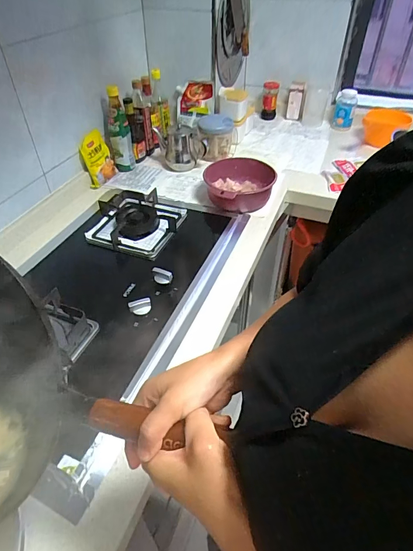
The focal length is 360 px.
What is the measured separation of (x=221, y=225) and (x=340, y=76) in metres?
0.95

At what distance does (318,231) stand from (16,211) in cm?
105.2

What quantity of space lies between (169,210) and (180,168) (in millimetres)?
264

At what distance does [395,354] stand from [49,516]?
0.51 meters

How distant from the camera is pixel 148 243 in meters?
0.90

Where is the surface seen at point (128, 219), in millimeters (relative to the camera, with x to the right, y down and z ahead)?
(-201, -144, 916)

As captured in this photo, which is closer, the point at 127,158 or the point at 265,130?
the point at 127,158

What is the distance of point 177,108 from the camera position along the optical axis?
1.31 meters

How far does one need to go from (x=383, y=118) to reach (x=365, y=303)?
1227mm

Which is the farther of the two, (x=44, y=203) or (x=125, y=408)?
(x=44, y=203)

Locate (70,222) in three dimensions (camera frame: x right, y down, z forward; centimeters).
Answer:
(-38.3, -15.1, 99.9)

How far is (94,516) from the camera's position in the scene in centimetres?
49.5

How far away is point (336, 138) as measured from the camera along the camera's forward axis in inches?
55.27

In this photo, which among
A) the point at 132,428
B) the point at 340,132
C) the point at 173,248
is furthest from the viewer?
the point at 340,132

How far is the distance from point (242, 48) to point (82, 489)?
151.6 cm

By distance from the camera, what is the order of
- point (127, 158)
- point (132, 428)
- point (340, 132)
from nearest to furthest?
point (132, 428) → point (127, 158) → point (340, 132)

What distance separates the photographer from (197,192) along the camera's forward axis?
3.613ft

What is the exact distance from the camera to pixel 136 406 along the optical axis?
0.33 meters

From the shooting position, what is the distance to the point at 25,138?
939 millimetres

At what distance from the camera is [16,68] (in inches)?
31.75

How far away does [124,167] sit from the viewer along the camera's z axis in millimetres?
1177

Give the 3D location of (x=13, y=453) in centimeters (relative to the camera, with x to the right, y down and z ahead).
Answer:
(-22.4, 20.7, 41.6)

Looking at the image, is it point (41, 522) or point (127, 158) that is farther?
point (127, 158)
